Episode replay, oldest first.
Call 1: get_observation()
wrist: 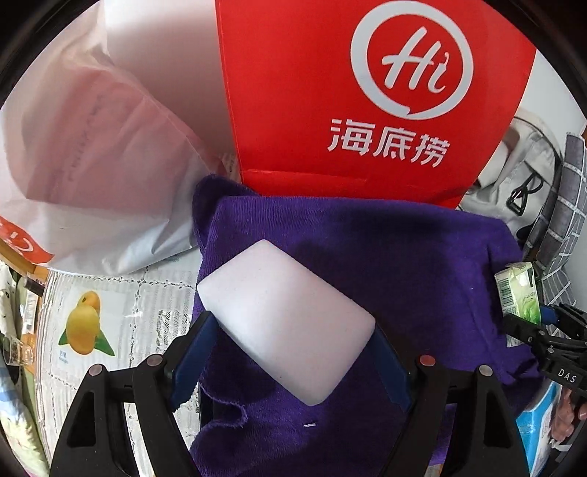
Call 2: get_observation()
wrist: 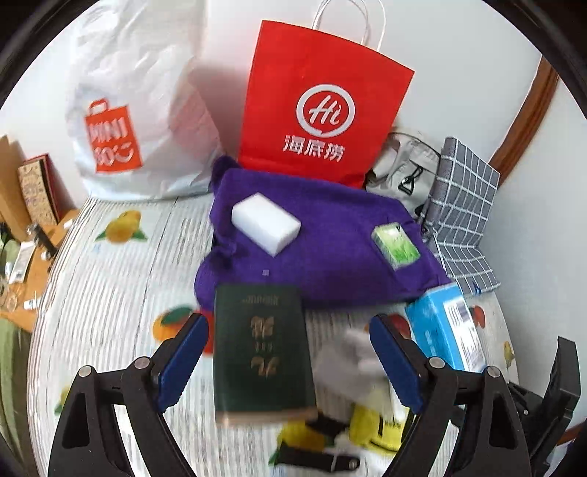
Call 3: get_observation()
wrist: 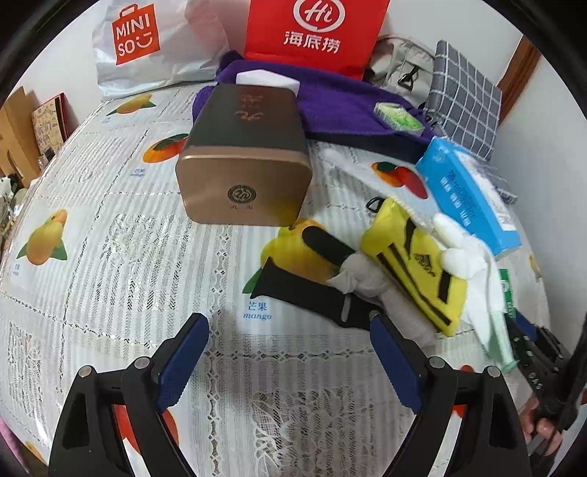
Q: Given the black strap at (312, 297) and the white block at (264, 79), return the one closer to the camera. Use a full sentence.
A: Between the black strap at (312, 297) and the white block at (264, 79), the lens is nearest to the black strap.
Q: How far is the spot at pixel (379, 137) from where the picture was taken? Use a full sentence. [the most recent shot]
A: The spot at pixel (379, 137) has a depth from the camera of 22 centimetres.
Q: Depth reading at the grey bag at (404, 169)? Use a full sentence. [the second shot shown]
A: From where the picture was taken, the grey bag at (404, 169) is about 37 centimetres away.
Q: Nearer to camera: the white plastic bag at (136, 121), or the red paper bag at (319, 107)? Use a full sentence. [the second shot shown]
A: Of the white plastic bag at (136, 121) and the red paper bag at (319, 107), the one in front from the camera's view is the white plastic bag.
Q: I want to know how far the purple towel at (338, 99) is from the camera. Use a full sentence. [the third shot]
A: The image puts the purple towel at (338, 99) at a depth of 31 centimetres.
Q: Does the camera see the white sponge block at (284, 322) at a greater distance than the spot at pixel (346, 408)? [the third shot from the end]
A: no
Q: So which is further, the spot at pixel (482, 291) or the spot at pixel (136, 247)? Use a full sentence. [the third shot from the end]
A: Out of the spot at pixel (482, 291) and the spot at pixel (136, 247), the one further from the camera is the spot at pixel (482, 291).
